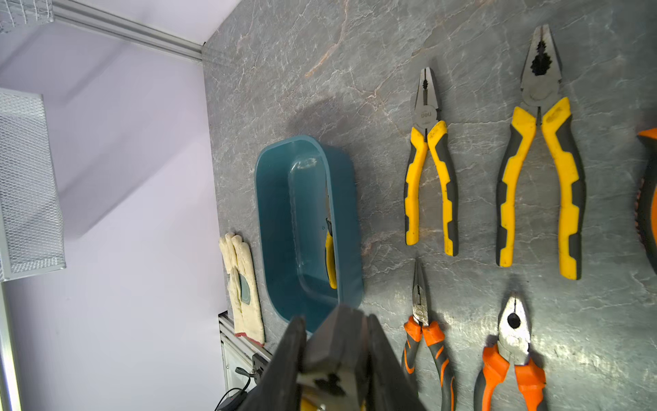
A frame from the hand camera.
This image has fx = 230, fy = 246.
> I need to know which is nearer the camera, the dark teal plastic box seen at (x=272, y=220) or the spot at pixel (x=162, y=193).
the dark teal plastic box seen at (x=272, y=220)
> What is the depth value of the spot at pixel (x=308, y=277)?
around 0.392 m
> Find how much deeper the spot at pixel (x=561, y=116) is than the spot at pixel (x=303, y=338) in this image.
around 0.084 m
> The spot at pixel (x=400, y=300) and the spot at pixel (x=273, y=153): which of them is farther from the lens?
the spot at pixel (x=273, y=153)
